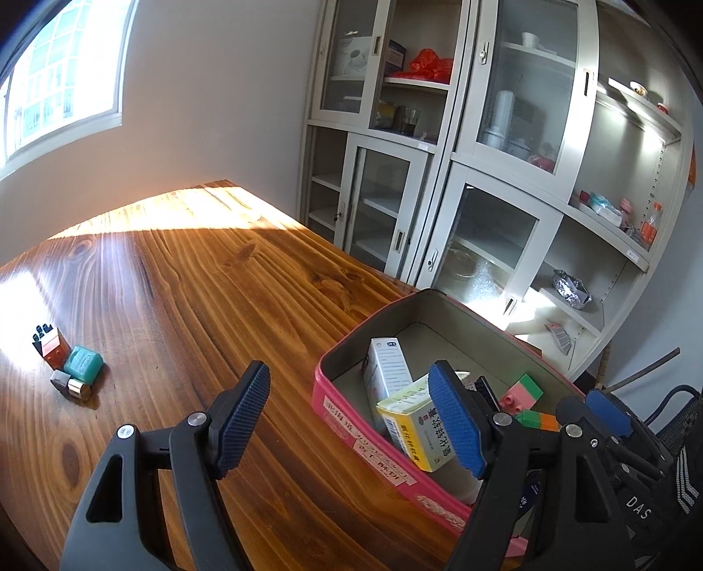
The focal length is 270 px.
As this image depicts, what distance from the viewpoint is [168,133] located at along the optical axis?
82.8 centimetres

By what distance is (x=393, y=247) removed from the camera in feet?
3.88

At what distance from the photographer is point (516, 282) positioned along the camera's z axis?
819 millimetres

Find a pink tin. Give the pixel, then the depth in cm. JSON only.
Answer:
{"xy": [364, 422], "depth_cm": 15.8}

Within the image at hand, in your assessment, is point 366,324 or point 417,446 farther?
point 366,324

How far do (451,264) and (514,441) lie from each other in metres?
1.06

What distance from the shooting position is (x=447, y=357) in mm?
287

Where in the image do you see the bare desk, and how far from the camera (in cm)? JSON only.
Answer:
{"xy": [197, 285], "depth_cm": 32.3}

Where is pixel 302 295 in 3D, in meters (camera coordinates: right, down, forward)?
(-0.056, 0.003, 0.339)

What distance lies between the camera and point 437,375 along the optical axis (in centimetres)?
10.2

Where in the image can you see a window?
(58, 78)

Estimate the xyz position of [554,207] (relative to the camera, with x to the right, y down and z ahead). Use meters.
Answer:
(0.632, -0.263, 0.616)

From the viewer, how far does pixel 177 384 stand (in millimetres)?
209

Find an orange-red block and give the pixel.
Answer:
(56, 348)

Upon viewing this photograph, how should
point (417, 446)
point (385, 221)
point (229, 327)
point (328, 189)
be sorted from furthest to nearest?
point (328, 189), point (385, 221), point (229, 327), point (417, 446)

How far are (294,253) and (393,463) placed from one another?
33.6 centimetres

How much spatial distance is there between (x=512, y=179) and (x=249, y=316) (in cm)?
84.1

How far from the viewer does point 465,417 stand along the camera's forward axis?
0.07 meters

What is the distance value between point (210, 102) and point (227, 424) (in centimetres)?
133.3

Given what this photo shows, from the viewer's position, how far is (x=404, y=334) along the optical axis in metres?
0.31

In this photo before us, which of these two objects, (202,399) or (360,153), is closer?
(202,399)

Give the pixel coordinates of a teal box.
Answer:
(83, 363)
